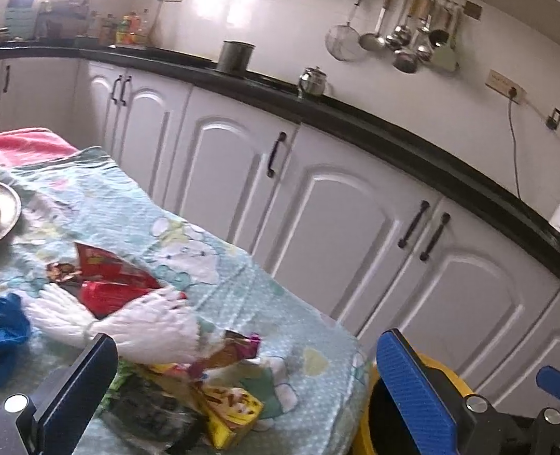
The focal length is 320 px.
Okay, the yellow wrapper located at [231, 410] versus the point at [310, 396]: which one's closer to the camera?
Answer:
the yellow wrapper located at [231, 410]
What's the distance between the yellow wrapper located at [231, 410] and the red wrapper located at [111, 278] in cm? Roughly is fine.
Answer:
15 centimeters
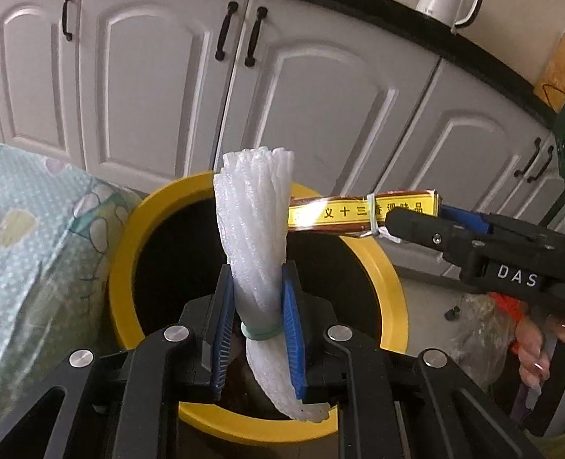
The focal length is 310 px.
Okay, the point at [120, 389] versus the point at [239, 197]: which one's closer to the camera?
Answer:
the point at [120, 389]
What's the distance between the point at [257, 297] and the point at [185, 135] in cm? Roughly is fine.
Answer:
68 centimeters
